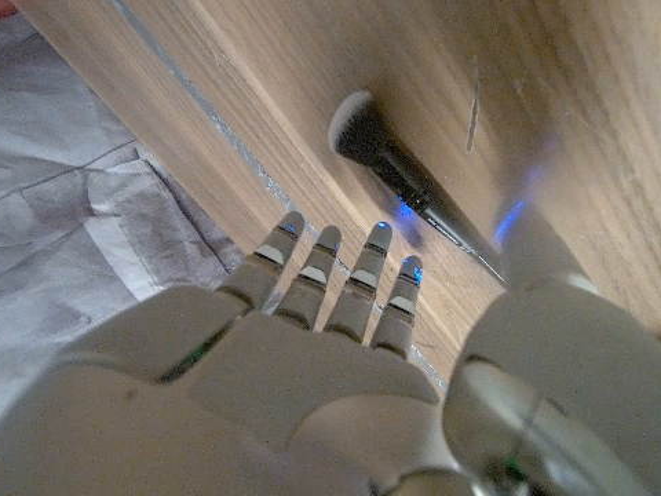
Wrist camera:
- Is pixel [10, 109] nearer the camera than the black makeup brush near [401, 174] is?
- No
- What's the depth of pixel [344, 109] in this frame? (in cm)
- Close to 16 centimeters.
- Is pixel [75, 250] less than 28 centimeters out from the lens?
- No
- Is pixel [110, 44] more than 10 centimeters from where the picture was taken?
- Yes
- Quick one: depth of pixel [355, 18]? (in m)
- Estimated at 0.13 meters.
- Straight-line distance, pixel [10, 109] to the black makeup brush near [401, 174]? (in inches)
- My estimate is 21 inches.
